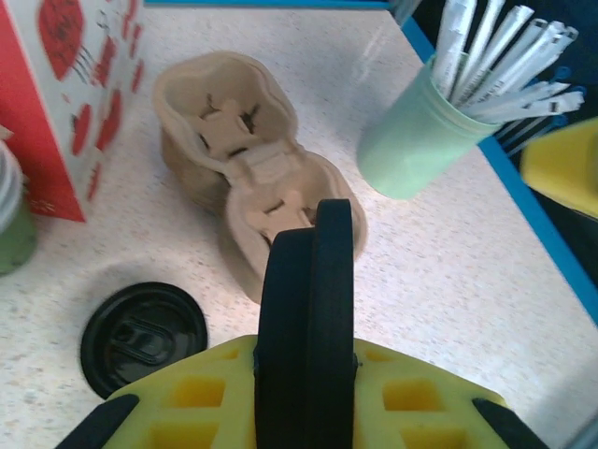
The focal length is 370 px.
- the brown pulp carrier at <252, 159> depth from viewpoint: 28.7 centimeters
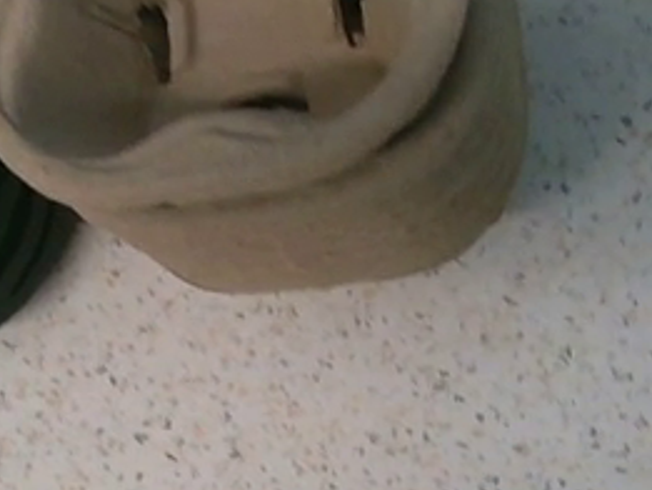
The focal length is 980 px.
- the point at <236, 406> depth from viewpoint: 29.3 centimeters
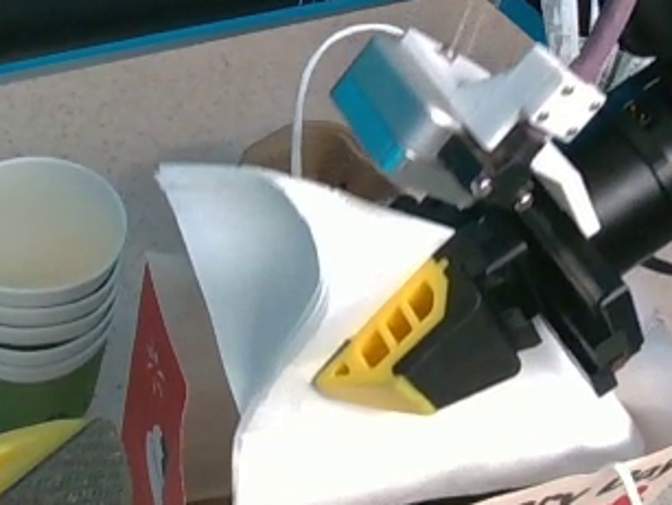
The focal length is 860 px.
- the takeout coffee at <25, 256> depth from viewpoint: 46.4 centimeters
